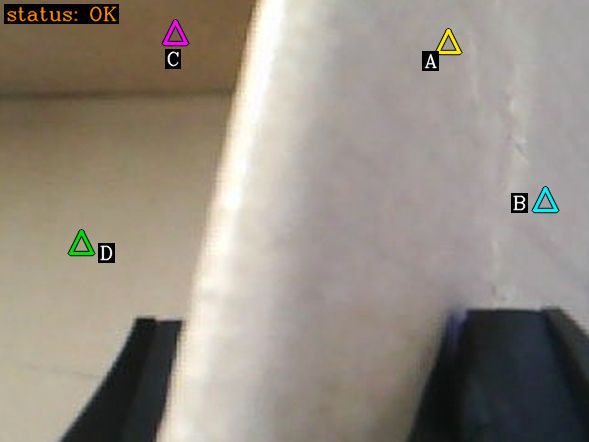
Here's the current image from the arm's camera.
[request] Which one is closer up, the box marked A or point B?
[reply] From the camera's viewpoint, the closer of the box marked A and point B is the box marked A.
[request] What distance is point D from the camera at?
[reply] From the lens, point D is about 0.379 meters away.
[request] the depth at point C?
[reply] In camera coordinates, point C has a depth of 0.316 meters.
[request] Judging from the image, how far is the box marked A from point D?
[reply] The distance from the box marked A to point D is 0.291 meters.
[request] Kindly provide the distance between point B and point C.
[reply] Measured in 3D, the distance from point B to point C is 0.193 meters.
